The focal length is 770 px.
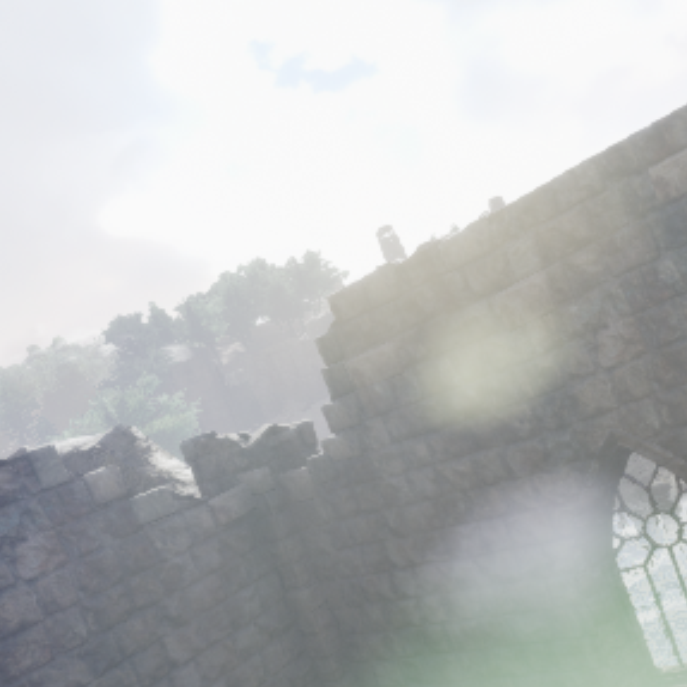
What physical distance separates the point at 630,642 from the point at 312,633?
4.59 meters

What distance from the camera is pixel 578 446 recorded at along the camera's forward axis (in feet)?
26.5

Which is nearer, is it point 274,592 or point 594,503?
point 594,503

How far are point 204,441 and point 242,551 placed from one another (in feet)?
5.64

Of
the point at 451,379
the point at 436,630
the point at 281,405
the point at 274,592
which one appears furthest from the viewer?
the point at 281,405

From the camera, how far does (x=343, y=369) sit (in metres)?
9.94

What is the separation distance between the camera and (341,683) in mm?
10623

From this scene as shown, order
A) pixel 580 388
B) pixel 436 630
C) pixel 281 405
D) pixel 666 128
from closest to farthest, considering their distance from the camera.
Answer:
pixel 666 128 → pixel 580 388 → pixel 436 630 → pixel 281 405

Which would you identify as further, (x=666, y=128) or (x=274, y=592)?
(x=274, y=592)

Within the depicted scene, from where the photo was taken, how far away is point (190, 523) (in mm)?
10372

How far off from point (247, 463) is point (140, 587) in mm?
2216

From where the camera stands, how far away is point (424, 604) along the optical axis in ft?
32.2

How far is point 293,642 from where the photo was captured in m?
10.8

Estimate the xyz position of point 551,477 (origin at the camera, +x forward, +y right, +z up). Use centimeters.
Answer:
(834, 237, -153)

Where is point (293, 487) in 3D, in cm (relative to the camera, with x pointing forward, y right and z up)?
(1092, -64, -205)

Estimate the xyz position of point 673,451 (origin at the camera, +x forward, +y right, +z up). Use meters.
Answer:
(7.39, 3.42, -1.10)

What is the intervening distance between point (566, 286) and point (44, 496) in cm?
624

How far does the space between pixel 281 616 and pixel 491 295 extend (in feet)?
18.2

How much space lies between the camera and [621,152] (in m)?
7.31

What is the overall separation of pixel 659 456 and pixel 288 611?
5.92 metres

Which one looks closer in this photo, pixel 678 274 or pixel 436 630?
pixel 678 274

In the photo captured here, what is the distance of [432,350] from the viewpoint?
29.7 feet

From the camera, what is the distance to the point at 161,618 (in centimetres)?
961
